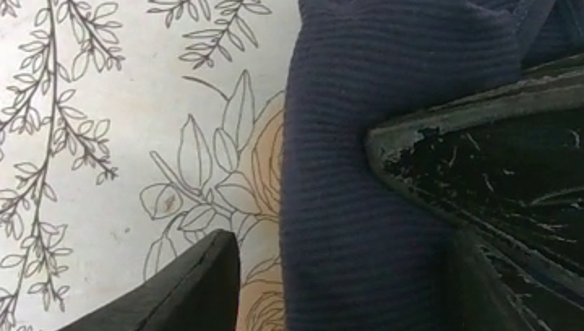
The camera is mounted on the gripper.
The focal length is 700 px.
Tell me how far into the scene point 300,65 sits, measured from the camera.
15.3cm
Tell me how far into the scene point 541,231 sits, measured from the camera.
13.8cm
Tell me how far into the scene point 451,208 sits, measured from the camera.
14.2cm
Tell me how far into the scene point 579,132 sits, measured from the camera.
12.8cm
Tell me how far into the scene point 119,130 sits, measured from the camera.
17.0cm
